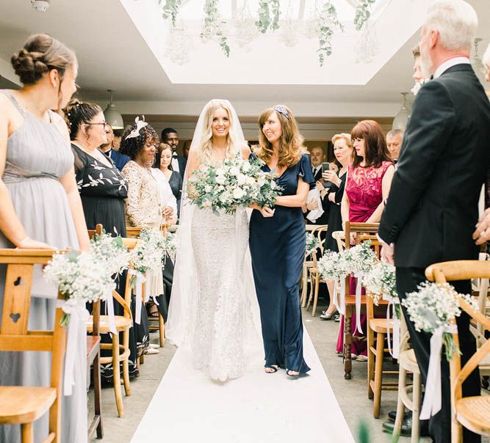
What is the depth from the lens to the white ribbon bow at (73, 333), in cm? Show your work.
Opposite edges: (65, 301), (71, 395)
Real size across the view ≈ 33.6 cm
Size in pixels = √((71 − 65)² + (395 − 301)²) = 94 px
Focal length ≈ 510 px
Distance from the camera = focal length × real size / size in pixels = 510 × 33.6 / 94 = 182.3 cm
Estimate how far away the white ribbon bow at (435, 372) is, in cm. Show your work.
Opposite edges: (441, 327), (428, 419)
Real size across the view ≈ 31.9 cm
Size in pixels = √((441 − 428)² + (419 − 327)²) = 93 px
Distance from the camera = focal length × real size / size in pixels = 510 × 31.9 / 93 = 174.9 cm
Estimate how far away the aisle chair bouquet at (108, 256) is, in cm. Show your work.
Opposite edges: (98, 234), (127, 269)
Real size across the view ≈ 22.5 cm
Size in pixels = √((127 − 98)² + (269 − 234)²) = 45 px
Distance from the camera = focal length × real size / size in pixels = 510 × 22.5 / 45 = 255.0 cm
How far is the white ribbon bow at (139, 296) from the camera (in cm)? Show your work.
Opposite edges: (133, 269), (140, 324)
Real size across the view ≈ 36.0 cm
Size in pixels = √((140 − 133)² + (324 − 269)²) = 55 px
Distance from the camera = focal length × real size / size in pixels = 510 × 36.0 / 55 = 333.8 cm
